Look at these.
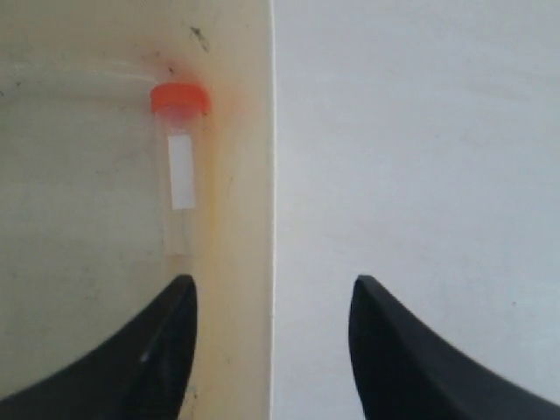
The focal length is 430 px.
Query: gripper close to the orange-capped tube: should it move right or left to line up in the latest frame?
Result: Left
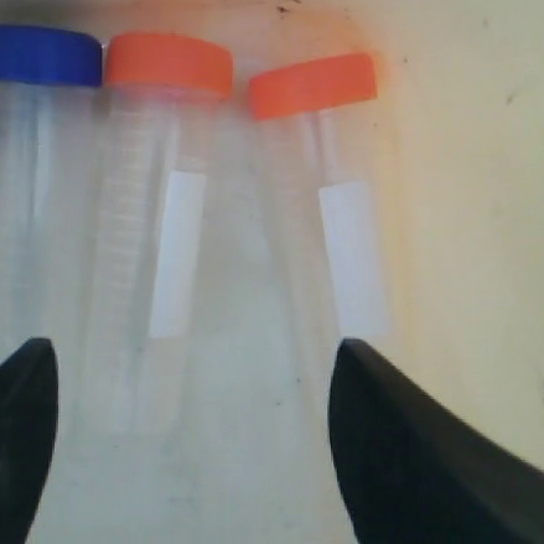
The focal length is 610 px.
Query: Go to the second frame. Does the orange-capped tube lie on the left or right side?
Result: Left
